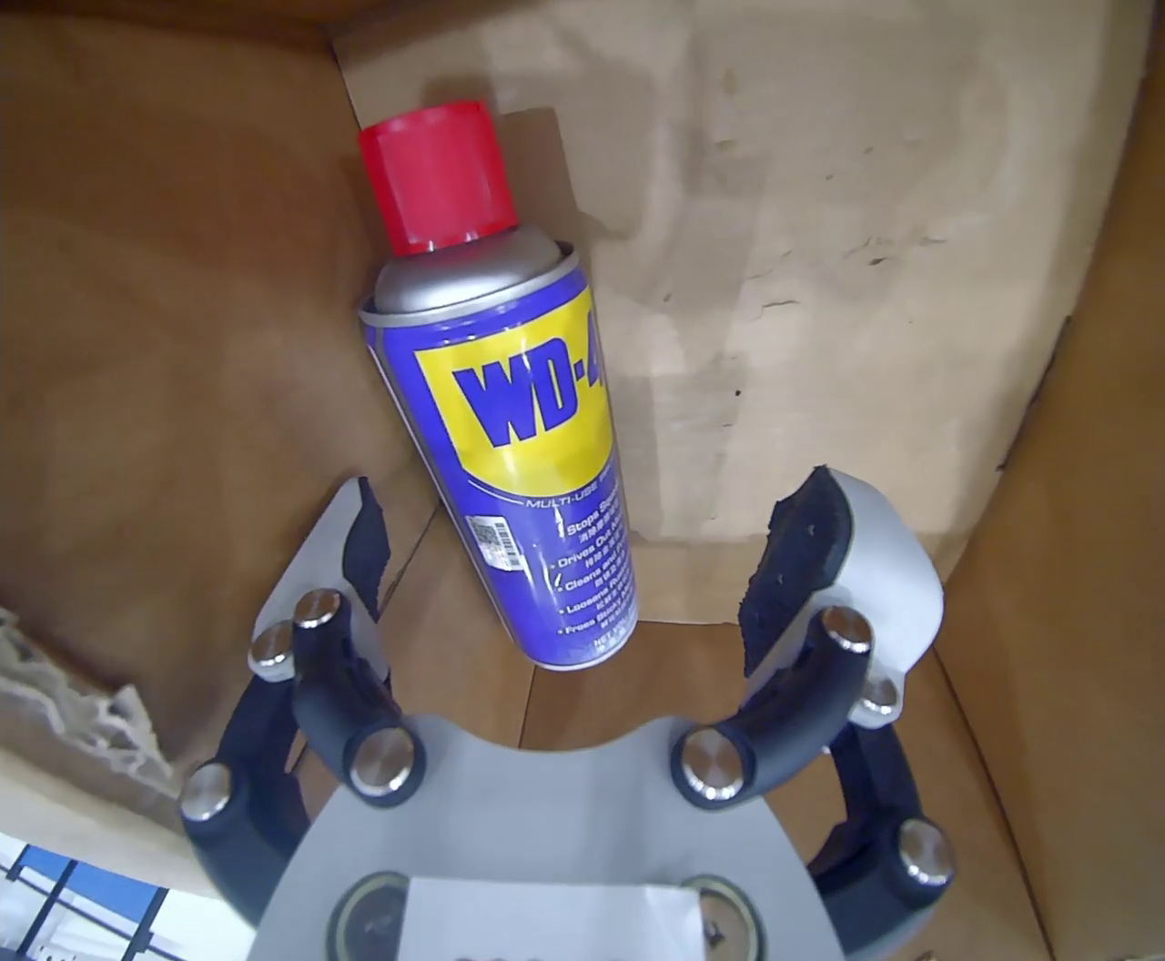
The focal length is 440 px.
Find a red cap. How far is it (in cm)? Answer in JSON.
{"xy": [434, 161], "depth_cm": 9.4}
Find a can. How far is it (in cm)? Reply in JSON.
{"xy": [483, 335], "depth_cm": 10.1}
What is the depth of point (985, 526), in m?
0.176
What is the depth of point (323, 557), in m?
0.095
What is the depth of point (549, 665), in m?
0.187
